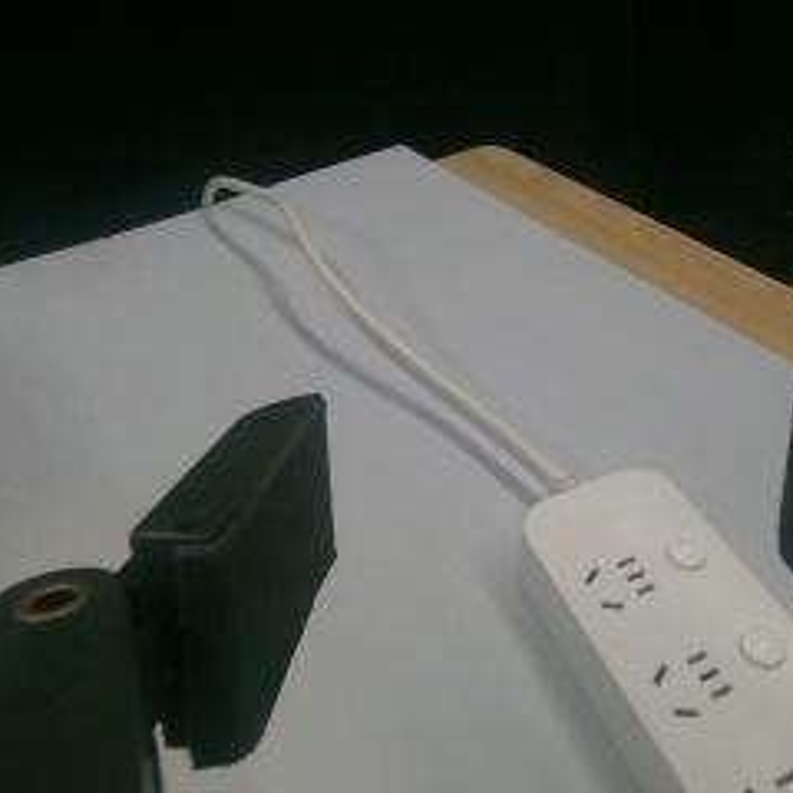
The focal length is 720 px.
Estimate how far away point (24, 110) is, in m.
0.496
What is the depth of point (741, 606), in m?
0.249
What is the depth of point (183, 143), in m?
0.579
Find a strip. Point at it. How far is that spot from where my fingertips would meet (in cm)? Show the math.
Where the fingertips would meet: pixel (538, 438), depth ≈ 11.2 cm
Strip: pixel (708, 645), depth ≈ 23.7 cm
Ahead = object depth − fingertip depth = 23.7 − 11.2 = 12.5 cm
Right of the fingertips ≈ 6.7 cm
Down from the fingertips ≈ 7.6 cm
Total distance = √(ahead² + right² + down²) = √(12.5² + 6.7² + 7.6²) = 16.1 cm
